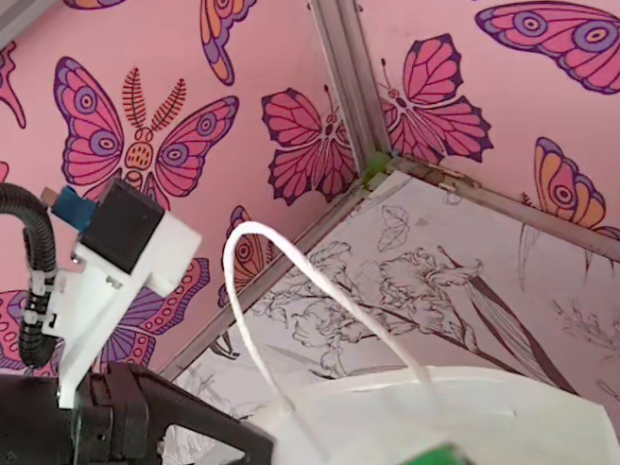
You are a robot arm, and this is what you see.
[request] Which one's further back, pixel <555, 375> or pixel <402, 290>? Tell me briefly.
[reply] Between pixel <402, 290> and pixel <555, 375>, the one that lies farther from the camera is pixel <402, 290>.
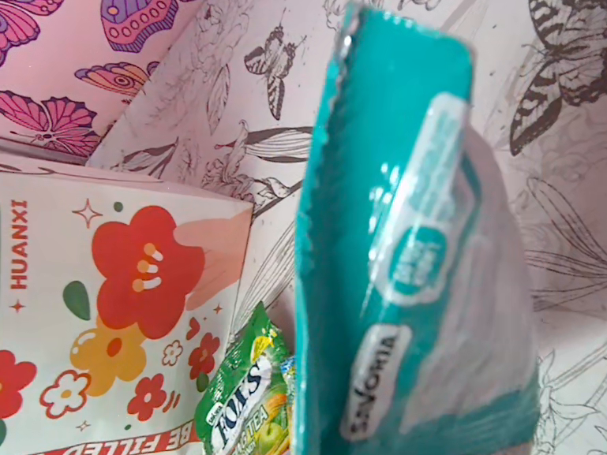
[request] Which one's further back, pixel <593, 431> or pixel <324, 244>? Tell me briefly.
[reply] Between pixel <324, 244> and pixel <593, 431>, the one that lies farther from the camera is pixel <593, 431>.
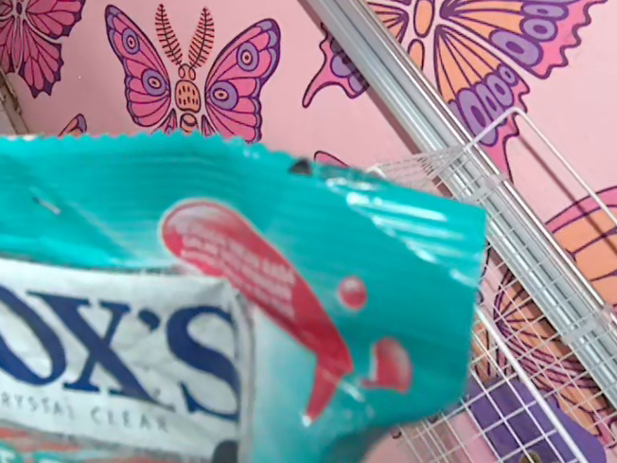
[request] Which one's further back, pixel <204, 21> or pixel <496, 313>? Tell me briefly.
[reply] Between pixel <496, 313> and pixel <204, 21>, the one that lies farther from the camera is pixel <204, 21>.
